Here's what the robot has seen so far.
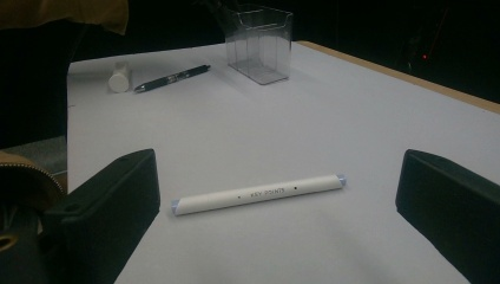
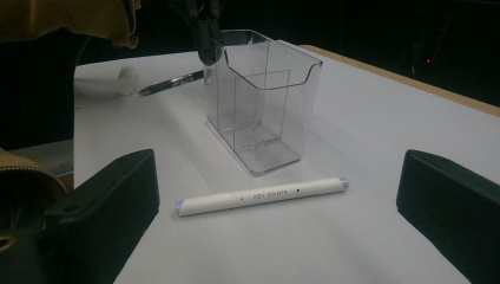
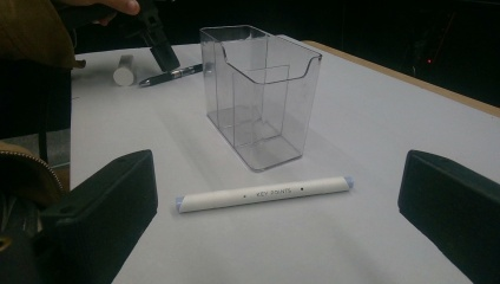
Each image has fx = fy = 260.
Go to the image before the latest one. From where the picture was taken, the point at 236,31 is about 27.6cm away.
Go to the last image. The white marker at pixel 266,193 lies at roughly 20.3cm from the camera.
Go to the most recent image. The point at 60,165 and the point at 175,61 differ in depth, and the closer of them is the point at 175,61.
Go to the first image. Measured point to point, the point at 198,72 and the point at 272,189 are 31.0cm apart.
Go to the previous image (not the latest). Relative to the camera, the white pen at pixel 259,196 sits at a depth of 20.9cm.
